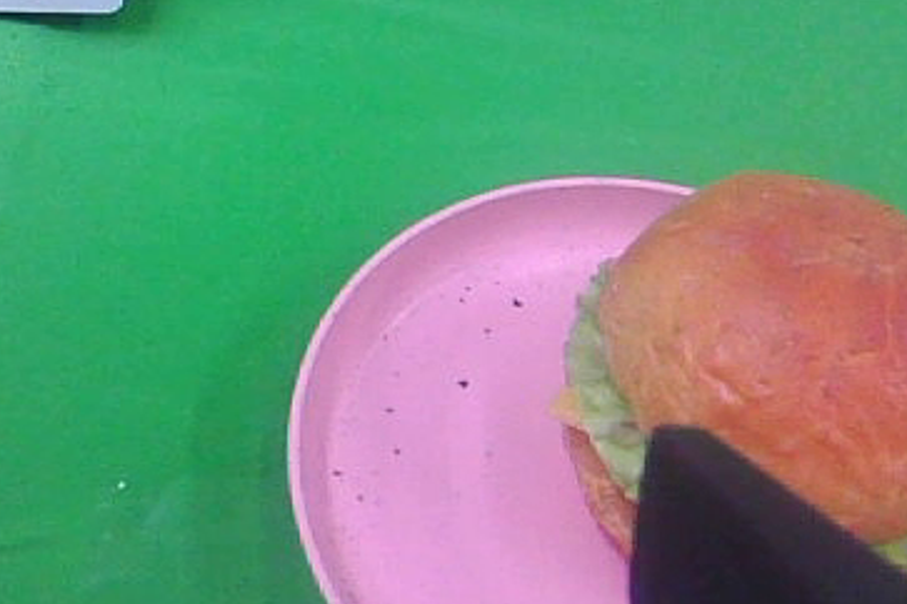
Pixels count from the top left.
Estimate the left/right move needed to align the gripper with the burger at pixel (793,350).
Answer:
12.9 cm right
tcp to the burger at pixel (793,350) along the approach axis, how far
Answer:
16.9 cm
